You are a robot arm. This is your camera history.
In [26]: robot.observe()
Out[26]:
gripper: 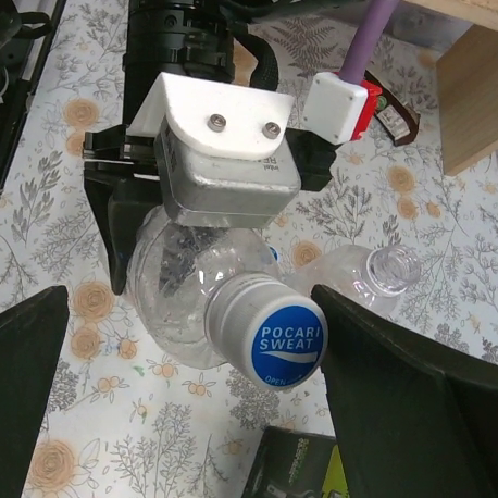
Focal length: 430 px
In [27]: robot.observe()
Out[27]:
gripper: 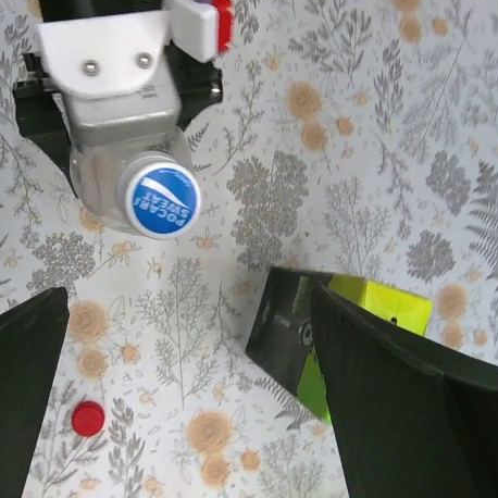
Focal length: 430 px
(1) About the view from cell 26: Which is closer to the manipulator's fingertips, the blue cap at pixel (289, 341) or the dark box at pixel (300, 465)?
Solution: the blue cap
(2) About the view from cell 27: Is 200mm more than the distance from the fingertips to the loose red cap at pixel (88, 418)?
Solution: no
